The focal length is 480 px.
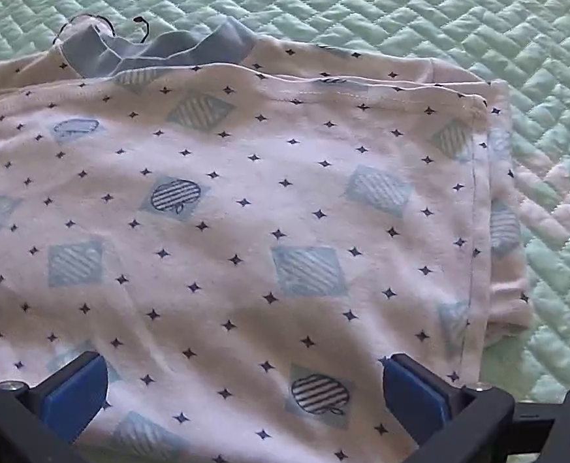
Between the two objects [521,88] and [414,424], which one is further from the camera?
[521,88]

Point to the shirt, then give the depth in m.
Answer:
(220, 223), 0.215 m

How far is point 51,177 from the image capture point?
0.770 feet

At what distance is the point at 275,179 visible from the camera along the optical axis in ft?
0.741

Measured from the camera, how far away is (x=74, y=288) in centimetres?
20.7

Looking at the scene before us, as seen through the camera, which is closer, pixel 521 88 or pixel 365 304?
pixel 365 304

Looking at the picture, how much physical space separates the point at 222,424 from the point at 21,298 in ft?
0.373

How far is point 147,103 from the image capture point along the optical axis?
0.831ft

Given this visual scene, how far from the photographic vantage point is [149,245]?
8.44 inches

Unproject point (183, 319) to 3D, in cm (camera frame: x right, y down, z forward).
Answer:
(-4.3, 3.7, 20.0)

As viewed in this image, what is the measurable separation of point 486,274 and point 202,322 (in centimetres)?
12.2

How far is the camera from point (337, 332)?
19.3 centimetres

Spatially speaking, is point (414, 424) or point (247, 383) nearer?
point (414, 424)

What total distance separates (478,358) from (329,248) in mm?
79

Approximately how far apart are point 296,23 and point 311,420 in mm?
230

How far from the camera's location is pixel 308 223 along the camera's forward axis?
213 millimetres

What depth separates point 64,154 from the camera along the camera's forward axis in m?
0.239

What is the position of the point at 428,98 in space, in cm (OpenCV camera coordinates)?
(7.4, -6.8, 23.7)
